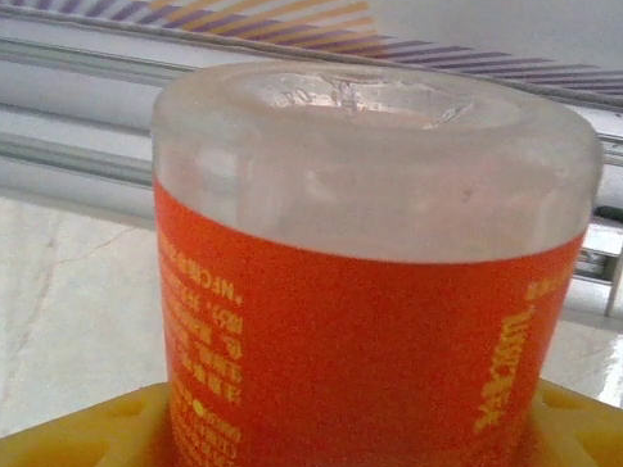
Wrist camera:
What is the range offset of the spot at pixel (x=244, y=25) behind the spot at pixel (x=445, y=235)?
a: 60 mm b: 126 mm
b: 126 mm
Which is farther from the spot the photo was taken from, the spot at pixel (x=236, y=35) or the spot at pixel (x=326, y=450)?
a: the spot at pixel (x=326, y=450) b: the spot at pixel (x=236, y=35)
b: the spot at pixel (x=236, y=35)
Distance of the spot at pixel (x=235, y=248) from the lens?
a: 56 mm b: 31 mm
a: 56 mm
What's the distance from my viewpoint to the spot at pixel (x=181, y=271)?
a: 63 mm b: 30 mm
a: 63 mm
